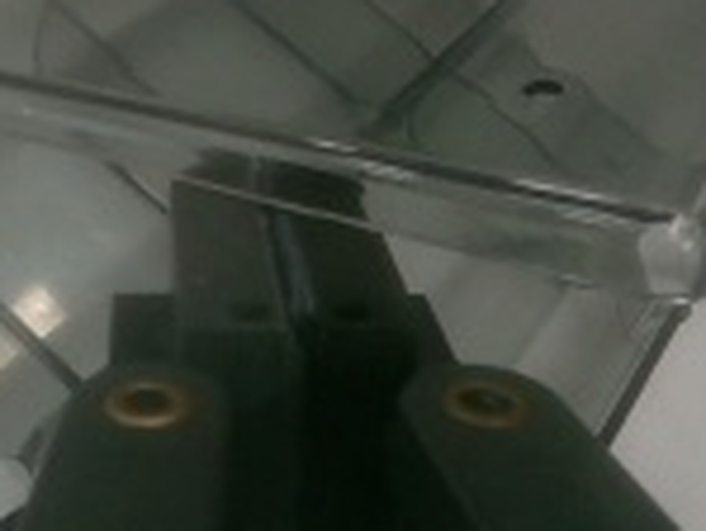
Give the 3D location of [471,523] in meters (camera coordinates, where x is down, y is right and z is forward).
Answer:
(0.015, 0.006, 0.064)

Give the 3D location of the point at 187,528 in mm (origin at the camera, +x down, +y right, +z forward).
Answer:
(15, -10, 60)

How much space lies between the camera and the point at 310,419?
0.082 metres

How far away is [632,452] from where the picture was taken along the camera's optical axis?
22.5cm

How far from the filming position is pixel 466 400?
3.00 inches

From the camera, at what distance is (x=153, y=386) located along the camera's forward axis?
0.240 ft

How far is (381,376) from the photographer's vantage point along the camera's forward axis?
83 mm

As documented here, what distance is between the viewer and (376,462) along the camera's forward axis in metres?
0.083

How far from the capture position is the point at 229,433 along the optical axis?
0.077 m

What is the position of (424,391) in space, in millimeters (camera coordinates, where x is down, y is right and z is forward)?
(9, 5, 75)

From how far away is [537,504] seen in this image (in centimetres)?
6.5

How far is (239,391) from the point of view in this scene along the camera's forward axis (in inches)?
3.11
